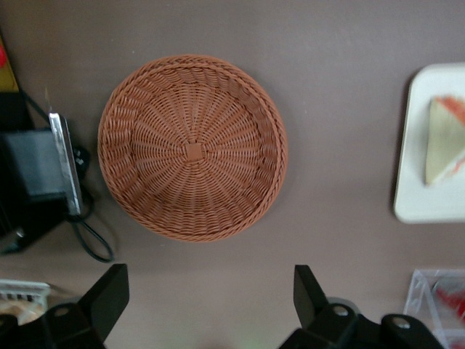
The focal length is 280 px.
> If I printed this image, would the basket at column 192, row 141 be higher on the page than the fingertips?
yep
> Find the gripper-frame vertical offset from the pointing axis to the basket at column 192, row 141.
6.2 cm up
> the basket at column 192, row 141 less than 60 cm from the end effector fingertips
yep
